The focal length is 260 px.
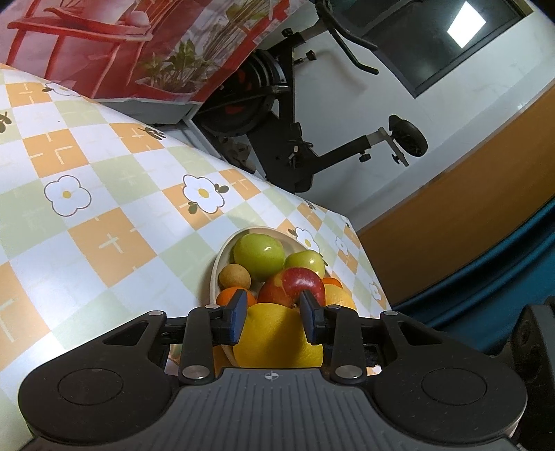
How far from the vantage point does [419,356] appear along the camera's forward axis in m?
0.060

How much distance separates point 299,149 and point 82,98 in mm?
803

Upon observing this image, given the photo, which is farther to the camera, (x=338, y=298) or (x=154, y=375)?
(x=338, y=298)

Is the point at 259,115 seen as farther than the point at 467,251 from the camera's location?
Yes

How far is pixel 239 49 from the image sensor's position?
86.3 cm

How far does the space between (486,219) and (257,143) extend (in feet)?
3.439

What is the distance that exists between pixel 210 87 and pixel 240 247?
104.0cm

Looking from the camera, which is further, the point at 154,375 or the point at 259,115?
the point at 259,115

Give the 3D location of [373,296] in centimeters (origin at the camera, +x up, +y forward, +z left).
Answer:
(-11.9, 46.4, -19.4)

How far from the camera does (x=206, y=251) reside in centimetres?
24.2

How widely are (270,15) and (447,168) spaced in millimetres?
876

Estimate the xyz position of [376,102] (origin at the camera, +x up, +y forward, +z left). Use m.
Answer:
(0.687, 1.144, -0.541)

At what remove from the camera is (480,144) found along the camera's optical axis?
0.604 metres

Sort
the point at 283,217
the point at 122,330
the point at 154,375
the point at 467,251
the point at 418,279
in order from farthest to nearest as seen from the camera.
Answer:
the point at 418,279 → the point at 467,251 → the point at 283,217 → the point at 122,330 → the point at 154,375

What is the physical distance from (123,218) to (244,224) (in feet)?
0.493

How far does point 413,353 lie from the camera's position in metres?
0.062

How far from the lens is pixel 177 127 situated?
1156mm

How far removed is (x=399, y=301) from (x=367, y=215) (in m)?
0.566

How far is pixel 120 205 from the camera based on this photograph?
195 mm

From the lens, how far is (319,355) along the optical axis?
0.484 ft

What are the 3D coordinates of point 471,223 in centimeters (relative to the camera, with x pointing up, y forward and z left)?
(3.5, 67.1, -65.7)

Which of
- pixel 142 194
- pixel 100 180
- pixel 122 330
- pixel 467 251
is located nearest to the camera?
pixel 122 330

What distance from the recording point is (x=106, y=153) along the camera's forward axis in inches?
8.24
